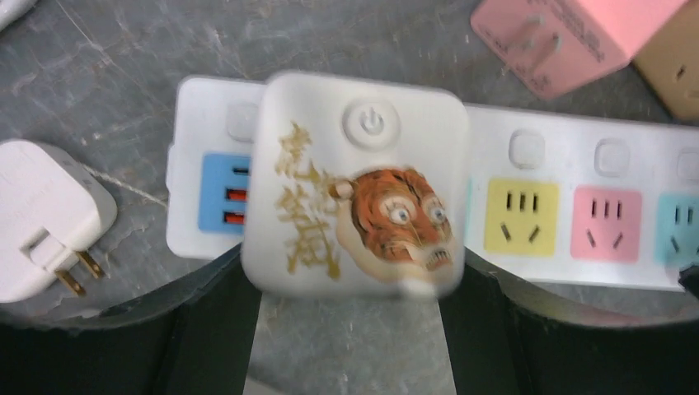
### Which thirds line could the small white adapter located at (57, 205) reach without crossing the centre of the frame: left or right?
left

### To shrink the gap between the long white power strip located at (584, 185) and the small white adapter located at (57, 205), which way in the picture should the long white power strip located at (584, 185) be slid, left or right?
left

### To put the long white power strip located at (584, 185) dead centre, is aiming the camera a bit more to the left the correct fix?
no

